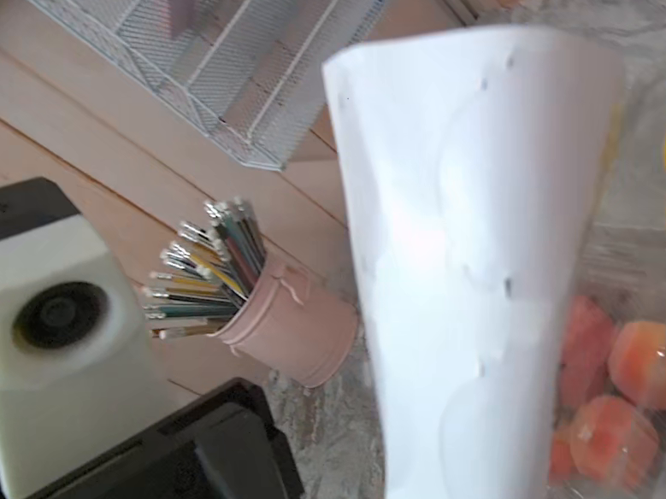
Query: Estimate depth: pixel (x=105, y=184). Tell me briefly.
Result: Approximately 688 mm.
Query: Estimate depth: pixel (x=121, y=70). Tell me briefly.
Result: Approximately 636 mm.
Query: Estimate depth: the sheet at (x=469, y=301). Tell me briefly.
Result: Approximately 58 mm.
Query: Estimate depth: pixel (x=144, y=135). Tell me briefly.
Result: Approximately 694 mm.
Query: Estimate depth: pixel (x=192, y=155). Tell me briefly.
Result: Approximately 713 mm.
